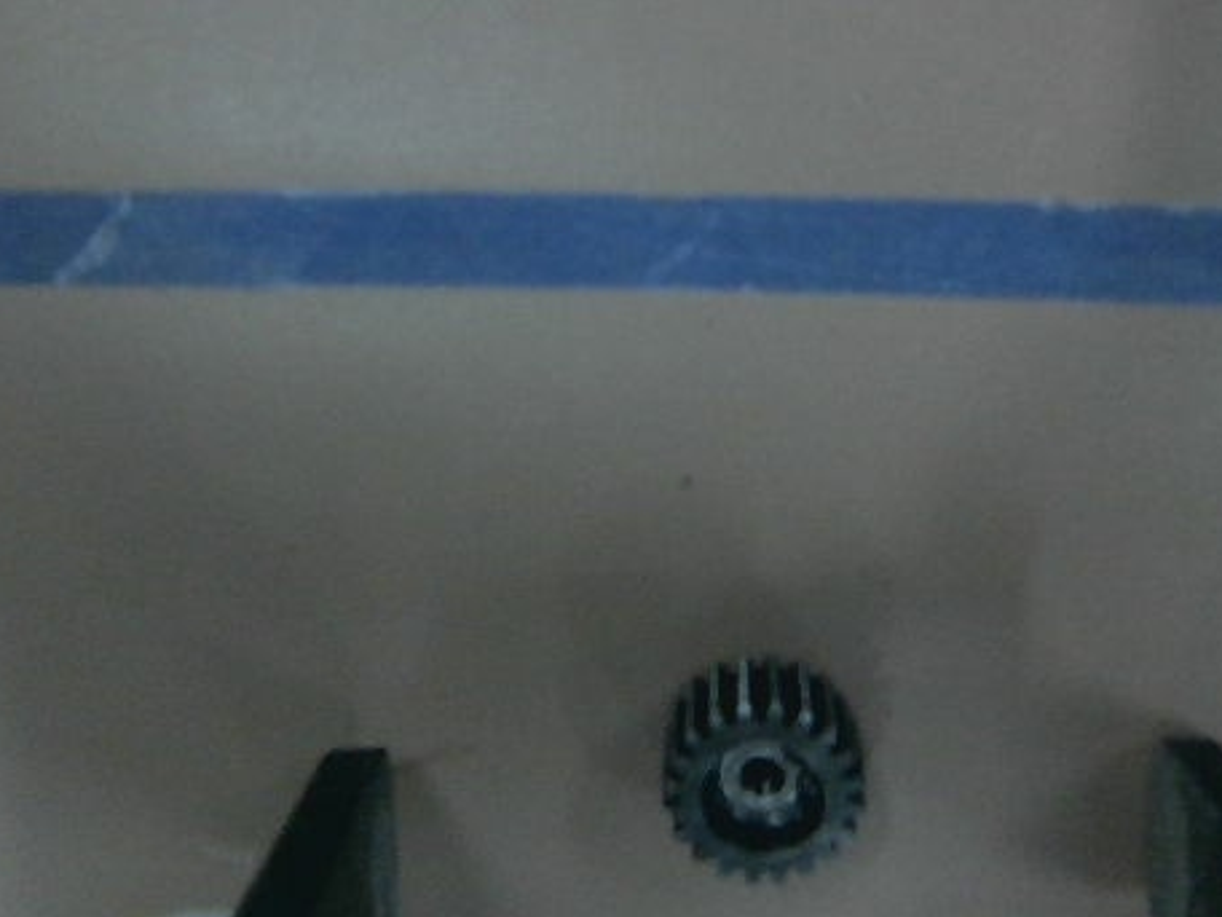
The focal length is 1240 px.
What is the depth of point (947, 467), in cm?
13.3
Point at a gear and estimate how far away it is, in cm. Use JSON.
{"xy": [762, 749], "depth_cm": 13.4}
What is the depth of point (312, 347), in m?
0.13
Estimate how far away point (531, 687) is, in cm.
14.1
